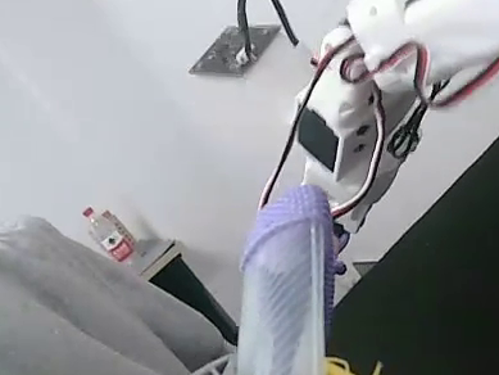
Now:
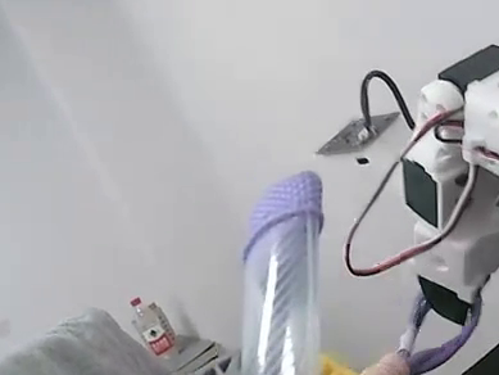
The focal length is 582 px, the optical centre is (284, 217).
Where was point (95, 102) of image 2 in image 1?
[42, 47]
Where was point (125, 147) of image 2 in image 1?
[80, 92]
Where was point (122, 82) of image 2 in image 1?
[67, 23]
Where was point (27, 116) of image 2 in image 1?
out of view
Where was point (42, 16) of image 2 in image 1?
out of view
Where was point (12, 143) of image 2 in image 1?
out of view
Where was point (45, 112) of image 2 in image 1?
out of view
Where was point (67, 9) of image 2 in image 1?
out of view
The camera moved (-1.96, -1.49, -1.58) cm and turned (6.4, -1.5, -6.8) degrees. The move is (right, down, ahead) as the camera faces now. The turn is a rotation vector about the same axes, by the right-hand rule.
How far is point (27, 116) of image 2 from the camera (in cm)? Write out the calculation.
Same point in image 1: out of view, so can't triangulate
Estimated depth ≈ 125.7 cm
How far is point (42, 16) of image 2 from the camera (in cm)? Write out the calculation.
Same point in image 1: out of view, so can't triangulate
Estimated depth ≈ 121.5 cm
